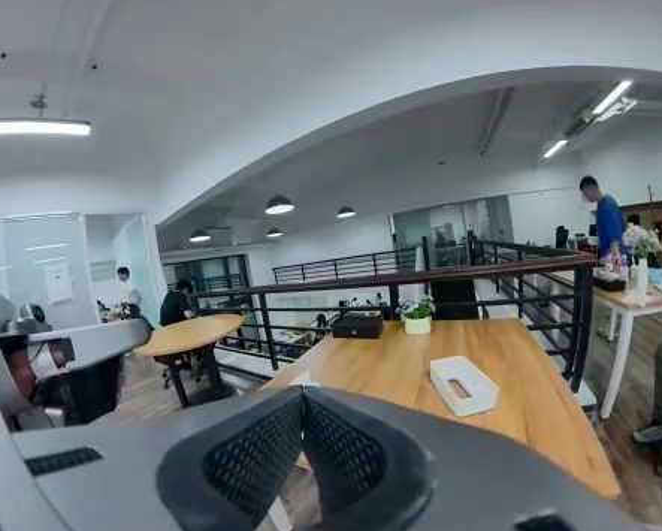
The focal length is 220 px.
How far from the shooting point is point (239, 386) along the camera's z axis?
2.035 metres

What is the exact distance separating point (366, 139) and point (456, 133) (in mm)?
2132

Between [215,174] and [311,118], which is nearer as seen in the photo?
[311,118]

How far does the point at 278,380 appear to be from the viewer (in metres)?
0.797

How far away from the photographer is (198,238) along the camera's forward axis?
16.980 ft

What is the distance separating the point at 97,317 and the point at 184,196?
205.9 cm

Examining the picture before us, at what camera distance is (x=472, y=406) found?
1.558ft

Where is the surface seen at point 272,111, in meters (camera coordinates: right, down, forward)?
(-0.491, -1.394, 1.777)

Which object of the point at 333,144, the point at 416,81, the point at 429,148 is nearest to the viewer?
the point at 416,81

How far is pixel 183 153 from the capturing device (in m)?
2.500

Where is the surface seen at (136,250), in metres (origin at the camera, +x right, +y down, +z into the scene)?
(-3.238, -0.295, 2.990)

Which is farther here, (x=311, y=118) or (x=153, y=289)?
(x=153, y=289)

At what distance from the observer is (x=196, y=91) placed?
2182 mm

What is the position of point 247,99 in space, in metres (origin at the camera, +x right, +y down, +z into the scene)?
(-0.798, -1.692, 1.904)

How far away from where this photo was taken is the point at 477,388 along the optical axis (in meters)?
0.550

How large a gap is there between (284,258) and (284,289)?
664.7cm

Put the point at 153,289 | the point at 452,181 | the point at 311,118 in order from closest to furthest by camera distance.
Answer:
the point at 311,118 < the point at 153,289 < the point at 452,181

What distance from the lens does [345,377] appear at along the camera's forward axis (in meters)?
0.778

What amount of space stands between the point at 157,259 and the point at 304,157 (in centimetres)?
384.0

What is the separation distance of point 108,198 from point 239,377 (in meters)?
3.200

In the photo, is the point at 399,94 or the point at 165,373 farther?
the point at 165,373

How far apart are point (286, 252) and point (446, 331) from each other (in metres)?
7.808

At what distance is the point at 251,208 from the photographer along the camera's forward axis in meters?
7.268
